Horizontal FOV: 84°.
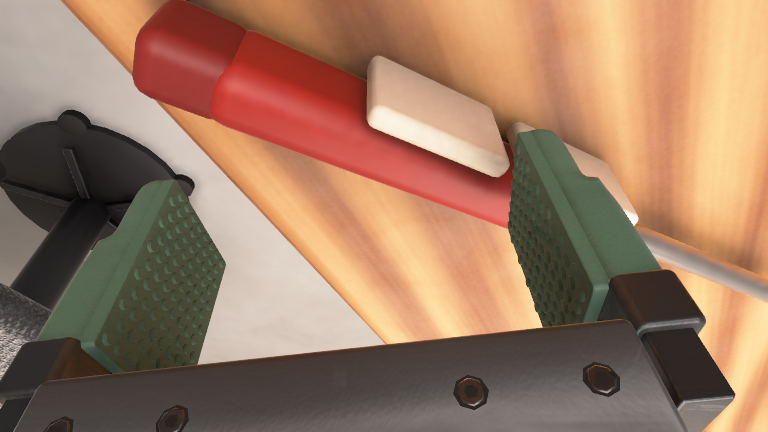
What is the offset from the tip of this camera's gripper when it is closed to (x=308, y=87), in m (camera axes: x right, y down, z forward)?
(-0.013, -0.035, -0.004)

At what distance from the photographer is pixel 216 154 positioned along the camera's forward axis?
17.5 centimetres

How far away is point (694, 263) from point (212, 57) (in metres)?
0.22

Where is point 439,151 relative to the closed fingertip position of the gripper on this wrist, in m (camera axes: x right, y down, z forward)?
(0.026, -0.017, 0.002)

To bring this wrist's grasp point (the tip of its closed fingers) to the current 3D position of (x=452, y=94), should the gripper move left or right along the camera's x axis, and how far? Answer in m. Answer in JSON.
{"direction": "right", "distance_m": 0.033}

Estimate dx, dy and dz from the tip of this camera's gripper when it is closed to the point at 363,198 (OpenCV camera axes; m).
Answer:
(0.000, -0.005, 0.062)

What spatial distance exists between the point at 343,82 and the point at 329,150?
0.077 ft

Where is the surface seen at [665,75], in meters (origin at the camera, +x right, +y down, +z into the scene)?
(0.103, -0.051, 0.158)

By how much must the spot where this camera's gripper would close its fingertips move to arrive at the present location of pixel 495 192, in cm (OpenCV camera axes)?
(4.7, -0.5, 1.7)

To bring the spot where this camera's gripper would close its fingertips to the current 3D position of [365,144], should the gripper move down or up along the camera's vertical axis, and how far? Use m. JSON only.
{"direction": "up", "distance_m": 0.019}

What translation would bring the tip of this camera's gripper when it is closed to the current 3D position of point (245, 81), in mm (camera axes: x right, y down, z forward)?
(-29, -34, -12)

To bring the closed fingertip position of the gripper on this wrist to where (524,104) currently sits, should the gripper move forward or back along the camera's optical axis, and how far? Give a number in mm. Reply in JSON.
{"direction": "forward", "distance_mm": 33}

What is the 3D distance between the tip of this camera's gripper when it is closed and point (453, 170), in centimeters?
3.6

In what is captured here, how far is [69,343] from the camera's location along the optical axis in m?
0.08

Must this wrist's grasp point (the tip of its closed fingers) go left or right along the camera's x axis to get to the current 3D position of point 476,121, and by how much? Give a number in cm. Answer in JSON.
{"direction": "right", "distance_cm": 4.0}

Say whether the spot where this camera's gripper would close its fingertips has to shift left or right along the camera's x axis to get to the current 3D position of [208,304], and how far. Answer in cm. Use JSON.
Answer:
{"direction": "left", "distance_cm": 4.4}

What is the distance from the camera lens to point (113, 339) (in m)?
0.09

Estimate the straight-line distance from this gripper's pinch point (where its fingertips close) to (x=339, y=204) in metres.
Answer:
0.07

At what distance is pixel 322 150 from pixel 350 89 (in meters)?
0.02

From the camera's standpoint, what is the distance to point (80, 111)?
3.158ft
